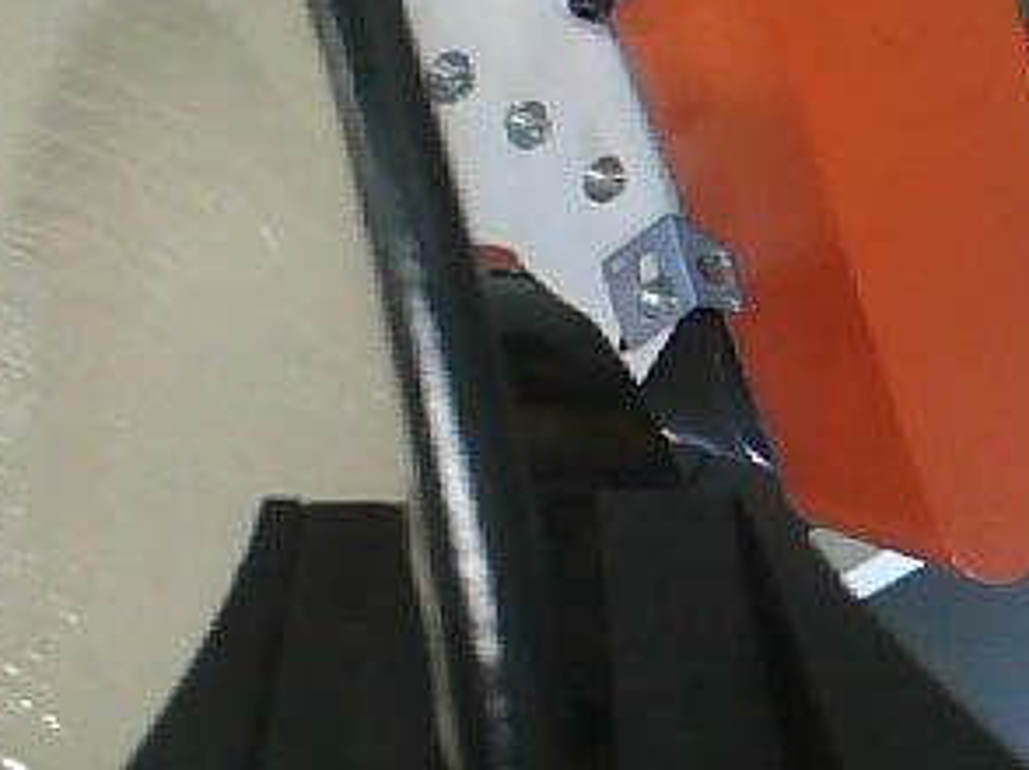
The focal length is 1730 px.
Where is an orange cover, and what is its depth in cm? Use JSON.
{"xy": [820, 43], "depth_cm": 59.0}
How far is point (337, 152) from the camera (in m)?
0.17
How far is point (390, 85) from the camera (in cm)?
10.6
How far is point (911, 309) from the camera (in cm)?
64.6
